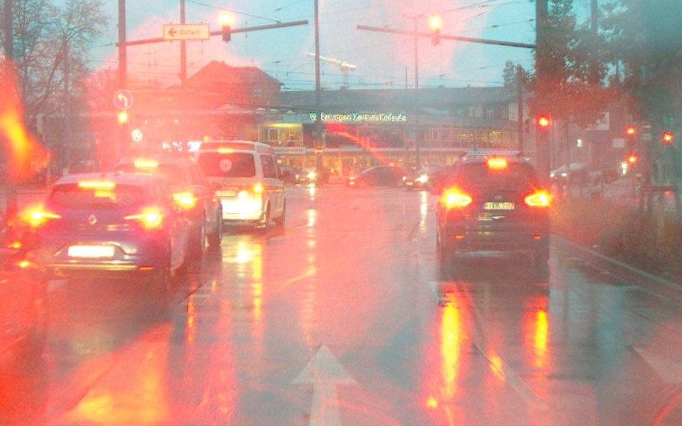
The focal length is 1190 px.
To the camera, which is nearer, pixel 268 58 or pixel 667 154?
pixel 667 154

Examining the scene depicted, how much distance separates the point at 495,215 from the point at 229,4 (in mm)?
21557

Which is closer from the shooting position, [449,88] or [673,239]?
[673,239]

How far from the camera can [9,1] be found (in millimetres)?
32778

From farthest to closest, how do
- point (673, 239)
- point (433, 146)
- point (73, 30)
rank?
point (73, 30)
point (433, 146)
point (673, 239)

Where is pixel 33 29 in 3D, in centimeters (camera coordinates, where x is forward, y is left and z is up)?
(3798, 978, 558)

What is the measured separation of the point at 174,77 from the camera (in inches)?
1539

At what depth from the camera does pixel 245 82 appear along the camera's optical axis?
39.3 metres

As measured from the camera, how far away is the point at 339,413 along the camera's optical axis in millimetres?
7778

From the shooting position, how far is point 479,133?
1935 centimetres

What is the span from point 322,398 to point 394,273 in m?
11.0

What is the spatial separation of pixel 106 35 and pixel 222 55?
3.79 meters

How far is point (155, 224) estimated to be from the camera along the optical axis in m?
14.4

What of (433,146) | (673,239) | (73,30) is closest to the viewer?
(673,239)

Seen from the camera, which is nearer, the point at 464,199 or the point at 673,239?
the point at 673,239

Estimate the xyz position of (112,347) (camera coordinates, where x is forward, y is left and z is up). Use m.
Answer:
(14.16, 2.69, -1.52)

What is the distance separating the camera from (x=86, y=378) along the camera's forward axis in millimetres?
14113

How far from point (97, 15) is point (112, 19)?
1.65 ft

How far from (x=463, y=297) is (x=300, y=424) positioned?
12256 mm

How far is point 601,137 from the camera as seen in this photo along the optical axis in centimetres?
1485

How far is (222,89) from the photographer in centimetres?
3926

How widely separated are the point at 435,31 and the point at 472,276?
67.8ft

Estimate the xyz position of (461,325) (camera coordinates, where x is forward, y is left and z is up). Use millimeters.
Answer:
(19321, -1959, -1738)
